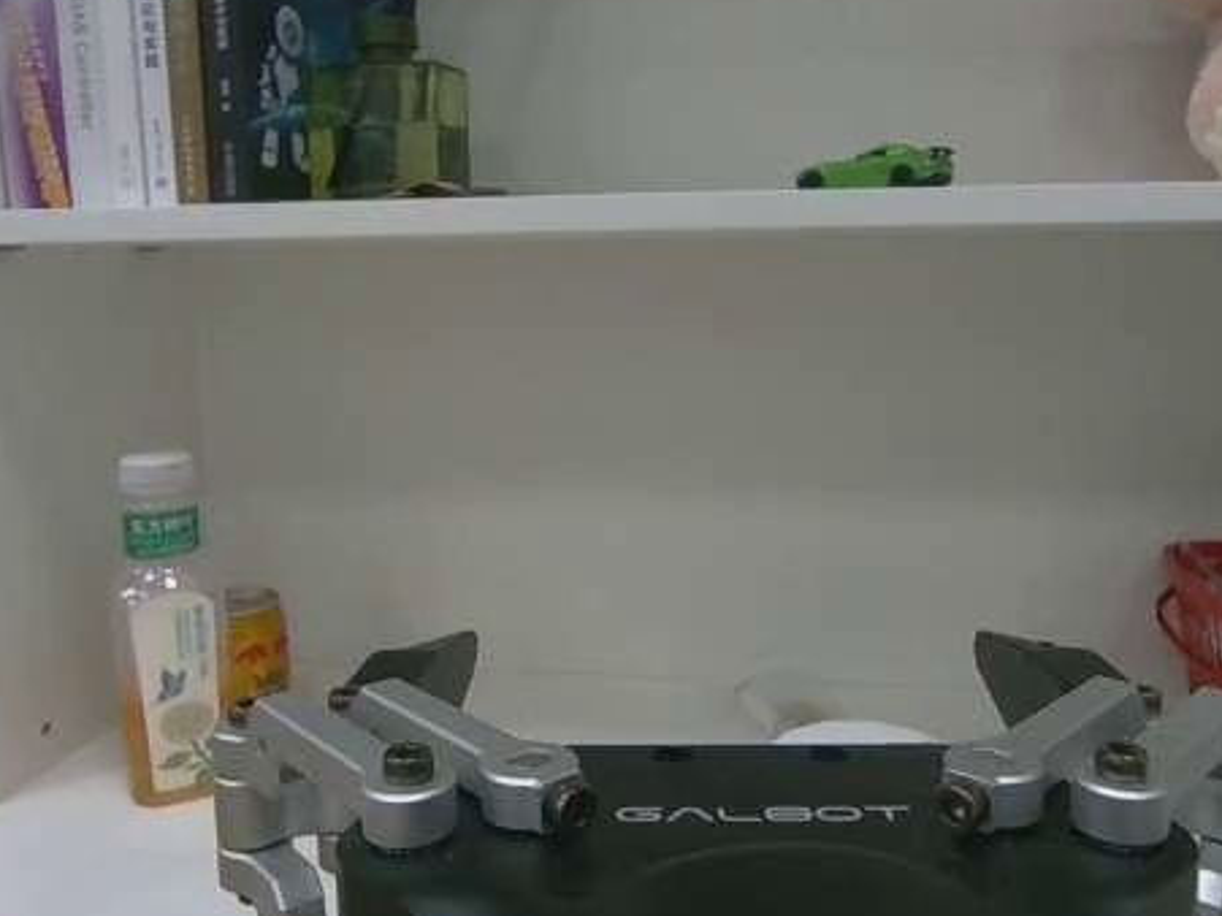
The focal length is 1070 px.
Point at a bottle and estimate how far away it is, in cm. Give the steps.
Position in the image: (166, 616)
Edges: (156, 454), (175, 801)
Size in the image = √((175 - 156)² + (801 - 454)²) = 348 px
Physical size ≈ 20.4 cm
Distance from the camera = focal length × physical size / size in the image = 1070 × 20.4 / 348 = 62.7 cm
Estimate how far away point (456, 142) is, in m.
0.662
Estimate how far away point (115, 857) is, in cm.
56.2
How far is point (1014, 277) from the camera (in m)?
0.732
